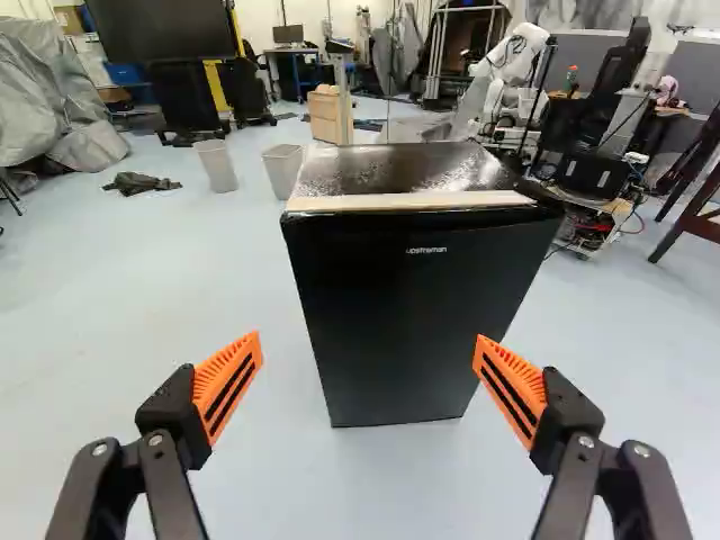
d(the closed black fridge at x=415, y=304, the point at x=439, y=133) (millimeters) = 3675
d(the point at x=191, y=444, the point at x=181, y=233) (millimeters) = 2256
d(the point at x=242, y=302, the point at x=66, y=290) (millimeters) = 1040
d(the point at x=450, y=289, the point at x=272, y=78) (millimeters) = 7782
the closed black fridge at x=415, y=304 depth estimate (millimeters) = 551
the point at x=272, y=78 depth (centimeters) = 619.2
